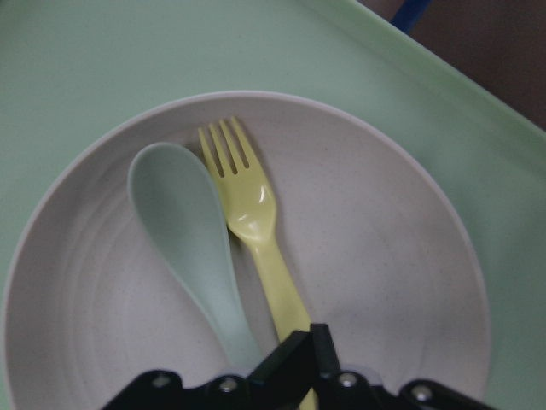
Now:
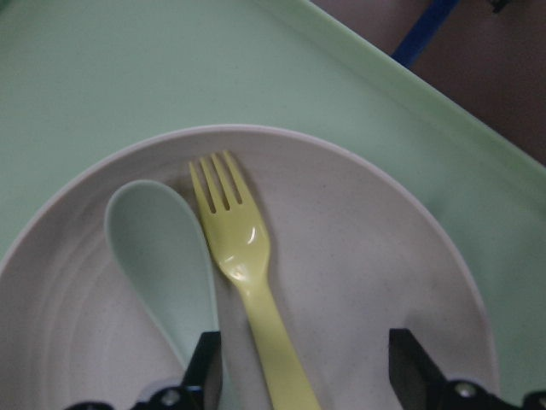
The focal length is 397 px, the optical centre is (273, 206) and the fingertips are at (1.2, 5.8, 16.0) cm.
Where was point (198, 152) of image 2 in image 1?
[207, 118]
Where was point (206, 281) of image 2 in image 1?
[222, 239]
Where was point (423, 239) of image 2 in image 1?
[420, 197]
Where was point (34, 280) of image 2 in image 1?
[57, 242]
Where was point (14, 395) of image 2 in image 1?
[44, 348]
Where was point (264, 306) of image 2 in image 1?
[272, 262]
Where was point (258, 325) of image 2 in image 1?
[267, 279]
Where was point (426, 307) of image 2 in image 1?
[424, 261]
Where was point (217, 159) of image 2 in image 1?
[224, 125]
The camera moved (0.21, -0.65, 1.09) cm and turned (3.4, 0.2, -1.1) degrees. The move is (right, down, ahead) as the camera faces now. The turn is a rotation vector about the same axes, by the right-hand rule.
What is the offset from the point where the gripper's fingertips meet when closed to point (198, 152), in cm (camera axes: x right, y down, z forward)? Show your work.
Match in image 1: (207, 118)
Lens distortion: small
Corrected for the turn = (207, 118) rotated by (-3.4, -0.2, 1.1) degrees = (208, 141)
Shift in y = 141 - 152 = -11 px
Pixels from centre = 141 - 206 = -65 px
Depth = (focal length × move down - pixels from centre × move ahead) / shift = (397 × (-0.65) - (-65) × 1.09) / (-11) = (-258.05 - (-70.85)) / (-11) = -187.2 / (-11) = 17.0 cm
Right of the camera = (x - centre x) × depth / focal length = (198 - 273) × 17.0 / 397 = -3.2 cm
Down from the camera = (y - centre y) × depth / focal length = (152 - 206) × 17.0 / 397 = -2.3 cm
From the fingertips = (right, down, depth) - fingertips = (-3.2, -2.3, 17.0) - (1.2, 5.8, 16.0) = (-4.4, -8.1, 1.0) cm
Between the fingers? no
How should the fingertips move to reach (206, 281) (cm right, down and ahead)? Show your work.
Match in image 1: (222, 239)
Lens distortion: small
Corrected for the turn = (222, 239) rotated by (-3.4, -0.2, 1.1) degrees = (219, 262)
Shift in y = 262 - 281 = -19 px
Pixels from centre = 262 - 206 = 56 px
Depth = (focal length × move down - pixels from centre × move ahead) / shift = (397 × (-0.65) - 56 × 1.09) / (-19) = (-258.05 - 61.04) / (-19) = -319.09 / (-19) = 16.8 cm
Right of the camera = (x - centre x) × depth / focal length = (206 - 273) × 16.8 / 397 = -2.8 cm
Down from the camera = (y - centre y) × depth / focal length = (281 - 206) × 16.8 / 397 = 3.2 cm
From the fingertips = (right, down, depth) - fingertips = (-2.8, 3.2, 16.8) - (1.2, 5.8, 16.0) = (-4.0, -2.6, 0.8) cm
Between the fingers? no
